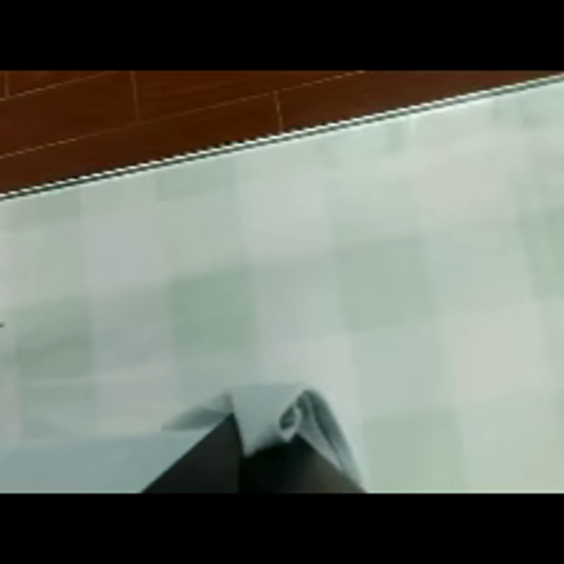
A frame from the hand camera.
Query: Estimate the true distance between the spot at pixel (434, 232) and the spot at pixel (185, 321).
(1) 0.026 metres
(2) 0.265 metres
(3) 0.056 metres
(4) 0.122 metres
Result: 4
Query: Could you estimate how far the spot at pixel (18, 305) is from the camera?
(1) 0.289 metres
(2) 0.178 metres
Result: 1
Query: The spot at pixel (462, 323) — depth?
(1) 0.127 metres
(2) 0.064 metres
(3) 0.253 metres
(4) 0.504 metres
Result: 3
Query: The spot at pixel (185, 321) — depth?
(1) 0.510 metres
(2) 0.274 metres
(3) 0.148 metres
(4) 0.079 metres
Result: 2
